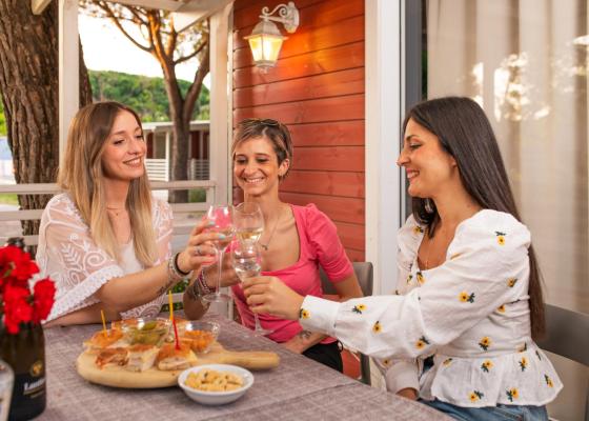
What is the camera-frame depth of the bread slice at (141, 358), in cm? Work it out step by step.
Edges: (127, 356), (157, 356)
Actual size across the view ≈ 6.5 cm
Apparent size = 157 − 127 = 30 px
Focal length ≈ 620 px
Distance from the camera = focal length × actual size ÷ apparent size = 620 × 6.5 ÷ 30 = 134.3 cm
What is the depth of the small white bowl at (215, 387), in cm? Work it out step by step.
Edges: (177, 382), (254, 382)
Actual size across the view ≈ 15.3 cm
Apparent size = 254 − 177 = 77 px
Distance from the camera = focal length × actual size ÷ apparent size = 620 × 15.3 ÷ 77 = 123.2 cm
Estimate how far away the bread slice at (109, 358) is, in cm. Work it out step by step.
Edges: (95, 358), (128, 356)
Actual size across the view ≈ 7.2 cm
Apparent size = √((128 − 95)² + (358 − 356)²) = 33 px
Distance from the camera = focal length × actual size ÷ apparent size = 620 × 7.2 ÷ 33 = 135.3 cm
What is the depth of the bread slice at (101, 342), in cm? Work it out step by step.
Edges: (84, 349), (120, 331)
Actual size across the view ≈ 9.8 cm
Apparent size = √((120 − 84)² + (349 − 331)²) = 40 px
Distance from the camera = focal length × actual size ÷ apparent size = 620 × 9.8 ÷ 40 = 151.9 cm
